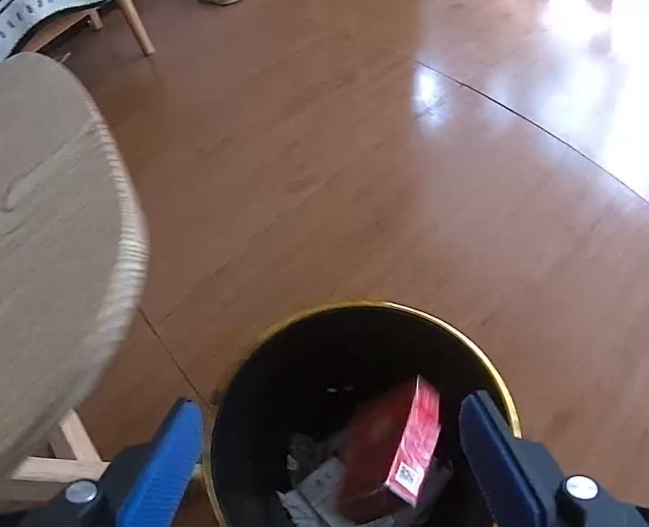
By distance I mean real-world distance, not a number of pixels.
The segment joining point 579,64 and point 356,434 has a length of 1.022 m.
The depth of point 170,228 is 0.778 m.
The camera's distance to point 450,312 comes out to 0.611 m.
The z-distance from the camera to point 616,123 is 0.768 m.
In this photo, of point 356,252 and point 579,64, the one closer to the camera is point 356,252.
